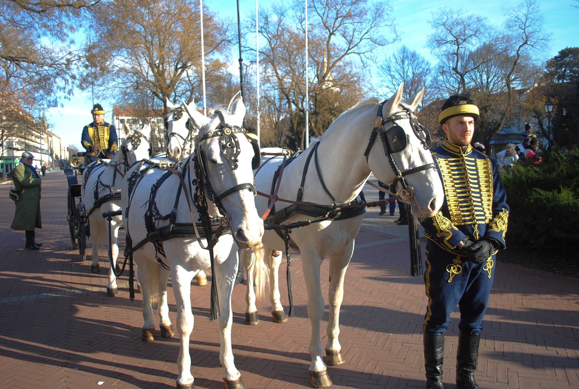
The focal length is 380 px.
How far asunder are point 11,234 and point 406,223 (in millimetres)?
11163

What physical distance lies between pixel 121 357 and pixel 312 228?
7.82 ft

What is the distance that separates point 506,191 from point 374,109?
5105 millimetres

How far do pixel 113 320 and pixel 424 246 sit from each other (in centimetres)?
651

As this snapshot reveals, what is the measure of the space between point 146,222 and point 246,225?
4.50 feet

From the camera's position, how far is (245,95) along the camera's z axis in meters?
22.2

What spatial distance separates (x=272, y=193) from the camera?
3.77m

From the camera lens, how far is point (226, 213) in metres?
2.54

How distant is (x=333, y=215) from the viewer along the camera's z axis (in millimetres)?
3121

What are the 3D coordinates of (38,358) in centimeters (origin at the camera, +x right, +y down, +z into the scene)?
(-252, 164, 383)

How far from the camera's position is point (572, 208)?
18.4 ft

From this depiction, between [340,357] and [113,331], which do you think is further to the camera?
[113,331]

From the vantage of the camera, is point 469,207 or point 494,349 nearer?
point 469,207

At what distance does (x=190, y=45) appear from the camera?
2628 cm

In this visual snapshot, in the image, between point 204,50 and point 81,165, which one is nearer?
point 81,165

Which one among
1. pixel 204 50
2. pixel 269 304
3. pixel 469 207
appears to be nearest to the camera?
pixel 469 207

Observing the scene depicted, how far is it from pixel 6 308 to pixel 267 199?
4.17 meters

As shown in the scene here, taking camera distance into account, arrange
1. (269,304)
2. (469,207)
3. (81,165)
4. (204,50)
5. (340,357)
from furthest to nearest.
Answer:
(204,50)
(81,165)
(269,304)
(340,357)
(469,207)

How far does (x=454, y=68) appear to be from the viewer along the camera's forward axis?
31.9 metres

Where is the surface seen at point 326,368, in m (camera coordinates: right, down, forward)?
(0.31, 1.48, 3.25)

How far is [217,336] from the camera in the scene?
431 cm

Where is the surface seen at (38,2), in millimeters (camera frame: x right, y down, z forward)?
(-7206, -5508, 10938)

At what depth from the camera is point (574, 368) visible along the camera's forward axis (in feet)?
10.9
